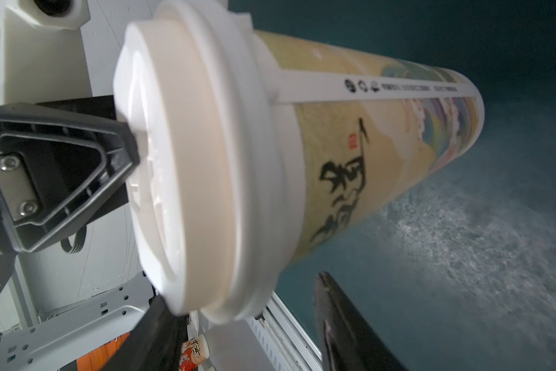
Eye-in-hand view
### What left/right and up/down correction puts the cup at [287, 132] dead ahead of the jaws? Reply in plain English.
For the TCP to aim directly at the cup at [287, 132], the required in-plane correction is 0.9 cm right and 6.7 cm up.

### Depth reading at the cup at [287, 132]? Reply in plain English.
The cup at [287, 132] has a depth from the camera of 5.5 cm.

